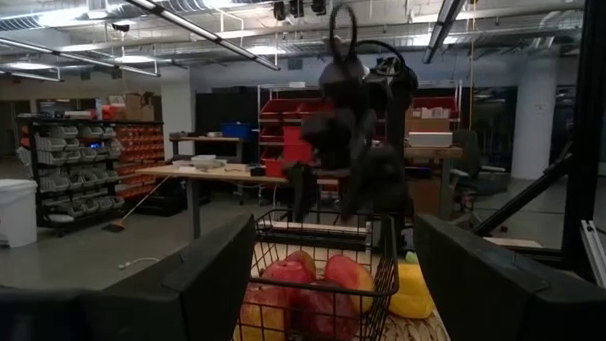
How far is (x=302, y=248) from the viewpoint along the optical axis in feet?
2.590

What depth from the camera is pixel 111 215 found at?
4.070 meters

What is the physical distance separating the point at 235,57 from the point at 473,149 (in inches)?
155.91

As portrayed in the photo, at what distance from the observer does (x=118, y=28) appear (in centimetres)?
504.2

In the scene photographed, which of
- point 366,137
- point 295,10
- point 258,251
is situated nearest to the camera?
point 366,137

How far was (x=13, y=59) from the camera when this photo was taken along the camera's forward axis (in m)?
5.572

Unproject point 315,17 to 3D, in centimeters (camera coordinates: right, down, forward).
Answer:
(17.6, -211.4, 447.5)

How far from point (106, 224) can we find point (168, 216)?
684 mm

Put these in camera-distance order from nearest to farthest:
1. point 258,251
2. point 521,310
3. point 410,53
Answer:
point 521,310, point 258,251, point 410,53

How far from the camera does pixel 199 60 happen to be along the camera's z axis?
5.570m

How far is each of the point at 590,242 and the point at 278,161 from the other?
2.050m

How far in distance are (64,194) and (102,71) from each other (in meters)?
2.985

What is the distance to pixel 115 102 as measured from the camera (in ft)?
15.017

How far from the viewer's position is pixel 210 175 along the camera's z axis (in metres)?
2.543

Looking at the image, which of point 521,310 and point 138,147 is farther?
point 138,147

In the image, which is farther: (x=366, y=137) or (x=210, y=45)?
(x=210, y=45)

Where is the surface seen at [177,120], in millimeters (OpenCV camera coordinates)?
(-2152, -858, 5609)

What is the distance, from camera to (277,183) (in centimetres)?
240.8

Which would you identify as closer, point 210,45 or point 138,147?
point 138,147

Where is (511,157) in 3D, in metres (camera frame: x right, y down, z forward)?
(3.268, -0.204, 4.954)

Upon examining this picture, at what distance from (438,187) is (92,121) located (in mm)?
3796

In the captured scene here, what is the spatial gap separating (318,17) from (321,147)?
4518 mm

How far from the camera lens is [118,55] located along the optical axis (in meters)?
5.576
